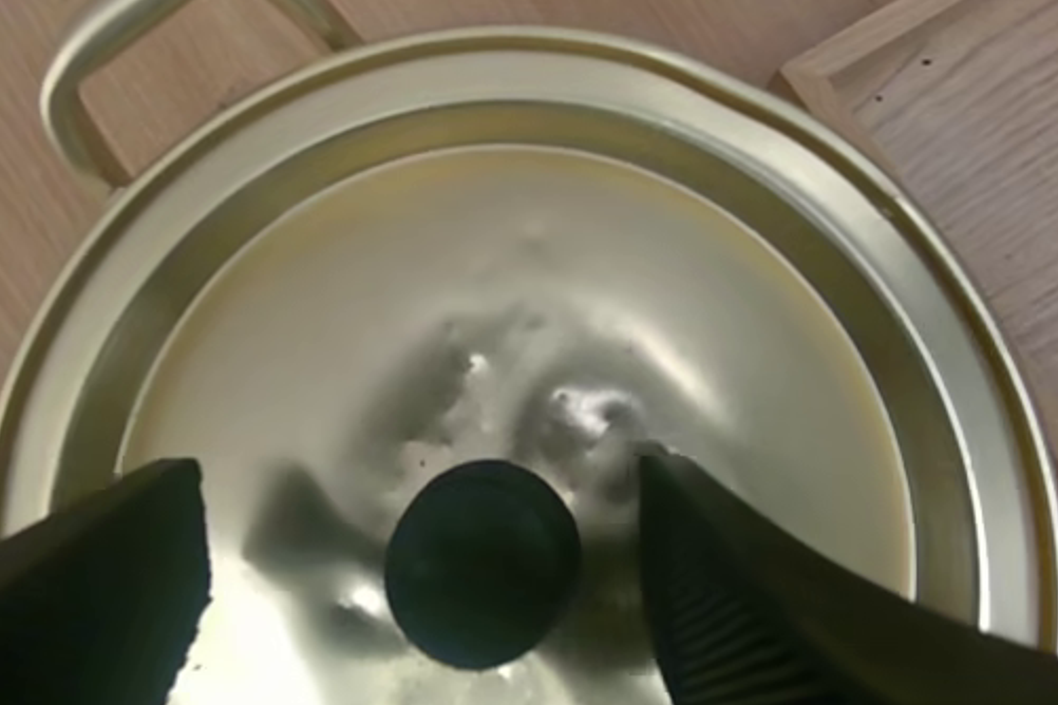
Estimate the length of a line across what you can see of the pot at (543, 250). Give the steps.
Actual size ≈ 16.8 cm
Opposite edges: (28, 339), (1057, 509)
Apparent size = √((1057 - 28)² + (509 - 339)²) = 1043 px
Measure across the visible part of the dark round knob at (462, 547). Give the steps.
Actual size ≈ 2.4 cm
Opposite edges: (414, 499), (547, 632)
Apparent size = √((547 - 414)² + (632 - 499)²) = 188 px
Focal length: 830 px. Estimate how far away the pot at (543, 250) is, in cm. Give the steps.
Depth = focal length × actual size / apparent size = 830 × 16.8 / 1043 = 13.4 cm
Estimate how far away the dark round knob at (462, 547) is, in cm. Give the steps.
Depth = focal length × actual size / apparent size = 830 × 2.4 / 188 = 10.6 cm
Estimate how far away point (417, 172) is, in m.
0.147
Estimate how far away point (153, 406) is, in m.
0.143
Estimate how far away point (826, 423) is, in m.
0.133
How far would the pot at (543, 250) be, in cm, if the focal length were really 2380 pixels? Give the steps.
Depth = focal length × actual size / apparent size = 2380 × 16.8 / 1043 = 38.3 cm
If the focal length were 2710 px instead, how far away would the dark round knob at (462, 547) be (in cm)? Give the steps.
Depth = focal length × actual size / apparent size = 2710 × 2.4 / 188 = 34.6 cm
